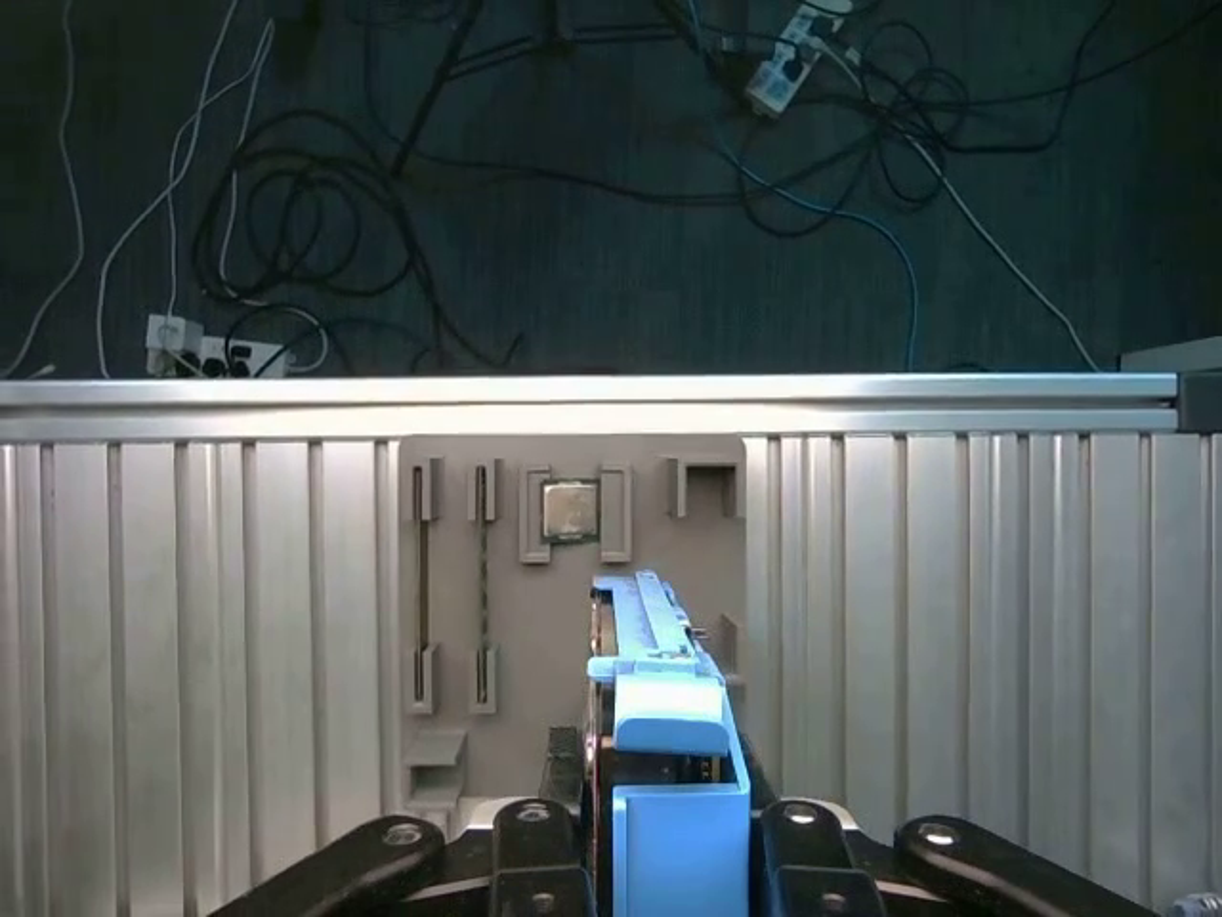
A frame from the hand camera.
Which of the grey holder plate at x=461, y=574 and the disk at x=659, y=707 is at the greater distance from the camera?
The grey holder plate.
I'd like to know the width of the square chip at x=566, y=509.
About 34 mm.
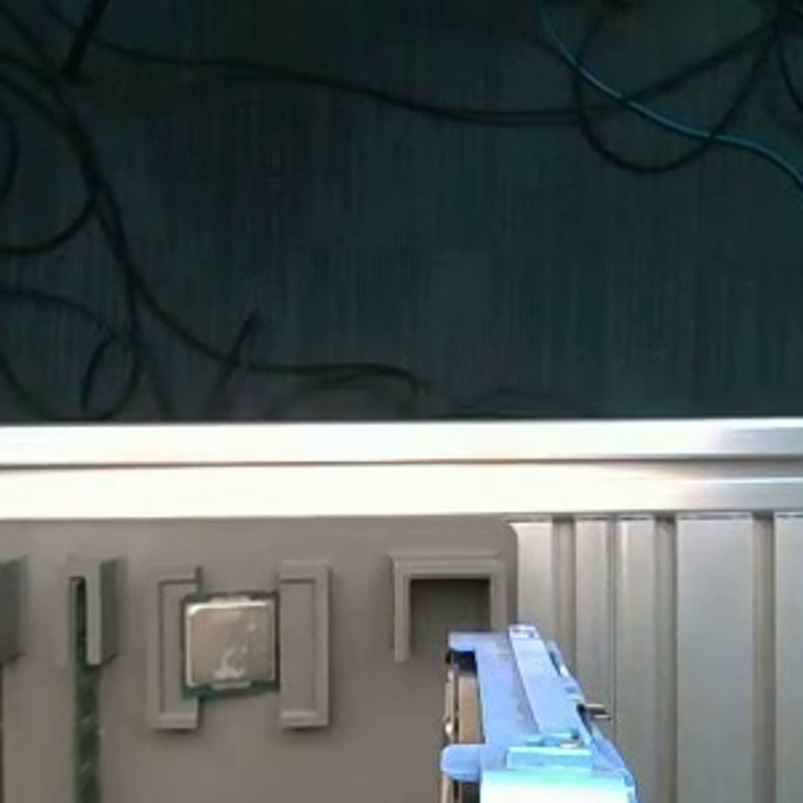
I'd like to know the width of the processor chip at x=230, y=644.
About 34 mm.
